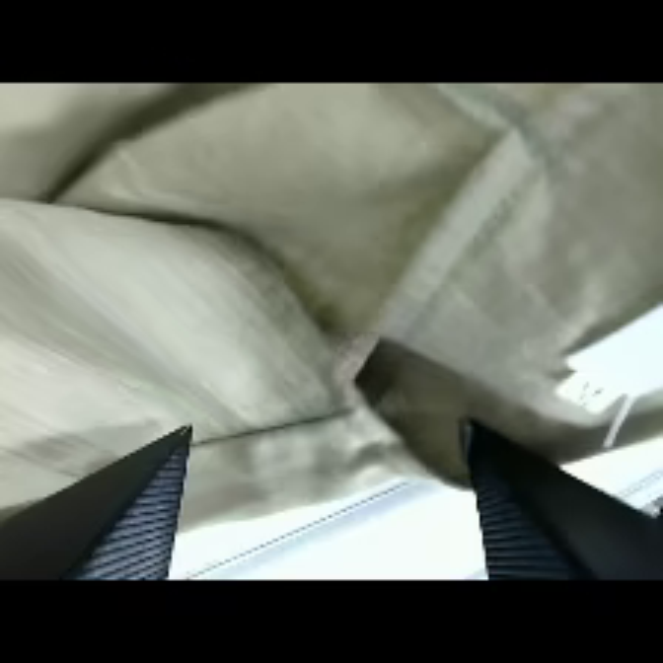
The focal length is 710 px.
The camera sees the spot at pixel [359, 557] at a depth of 13.6 in.
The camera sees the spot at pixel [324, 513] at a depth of 12.4 in.
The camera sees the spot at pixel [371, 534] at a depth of 13.5 in.
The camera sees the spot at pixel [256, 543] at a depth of 11.8 in.
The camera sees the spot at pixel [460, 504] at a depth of 14.5 in.
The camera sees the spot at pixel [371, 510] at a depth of 13.1 in.
